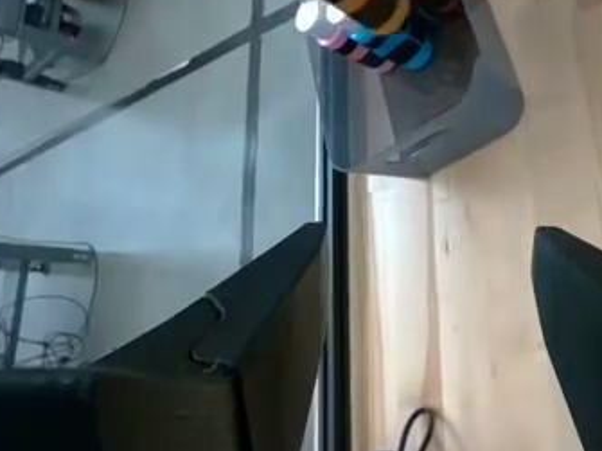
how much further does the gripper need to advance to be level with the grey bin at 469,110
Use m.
0.287
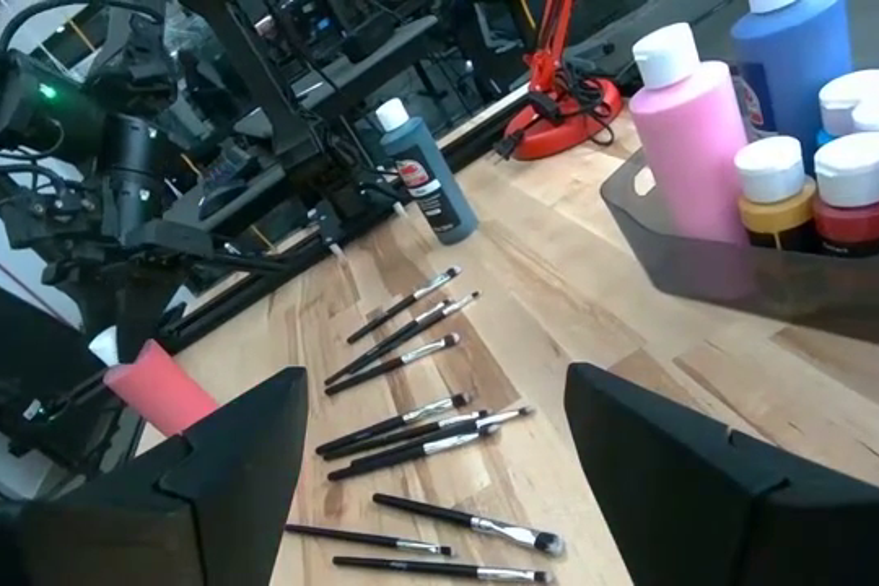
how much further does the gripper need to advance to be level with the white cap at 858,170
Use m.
0.135
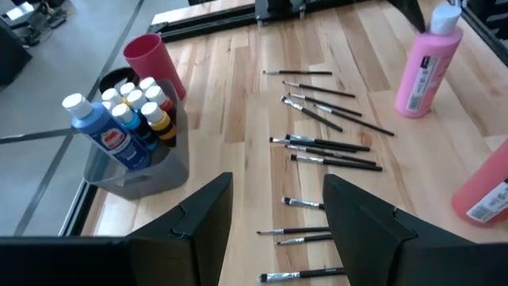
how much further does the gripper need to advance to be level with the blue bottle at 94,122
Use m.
0.246
